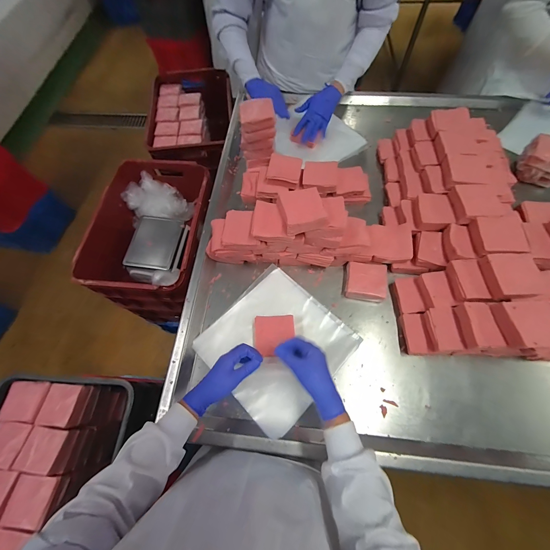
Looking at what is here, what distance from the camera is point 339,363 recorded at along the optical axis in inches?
23.21

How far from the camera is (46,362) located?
148.5 cm

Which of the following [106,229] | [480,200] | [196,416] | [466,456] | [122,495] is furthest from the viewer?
[106,229]

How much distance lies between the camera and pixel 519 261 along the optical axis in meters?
0.55

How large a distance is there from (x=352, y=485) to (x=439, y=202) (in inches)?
25.03

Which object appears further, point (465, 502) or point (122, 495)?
point (465, 502)

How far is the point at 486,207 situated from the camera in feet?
1.96

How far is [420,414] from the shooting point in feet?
1.78

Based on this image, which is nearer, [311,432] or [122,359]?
[311,432]

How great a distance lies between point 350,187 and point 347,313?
36.1 centimetres

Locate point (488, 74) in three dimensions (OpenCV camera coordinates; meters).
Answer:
(0.786, -0.736, 0.953)

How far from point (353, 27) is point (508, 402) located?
43.33 inches

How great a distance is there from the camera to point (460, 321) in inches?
21.17

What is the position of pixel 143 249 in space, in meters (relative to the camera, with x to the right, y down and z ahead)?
(-0.491, -0.096, 0.969)

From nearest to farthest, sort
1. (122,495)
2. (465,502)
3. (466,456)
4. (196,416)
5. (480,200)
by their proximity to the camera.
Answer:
(122,495) → (196,416) → (466,456) → (480,200) → (465,502)

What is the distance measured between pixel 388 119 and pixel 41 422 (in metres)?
1.39

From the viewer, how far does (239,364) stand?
1.665 feet

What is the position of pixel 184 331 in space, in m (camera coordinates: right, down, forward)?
(-0.216, 0.135, 0.617)

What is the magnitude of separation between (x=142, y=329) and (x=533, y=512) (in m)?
2.07

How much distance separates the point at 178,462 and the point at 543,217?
997mm

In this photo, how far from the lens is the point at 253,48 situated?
0.87 meters

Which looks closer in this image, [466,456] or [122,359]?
[466,456]

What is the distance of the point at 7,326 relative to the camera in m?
1.58
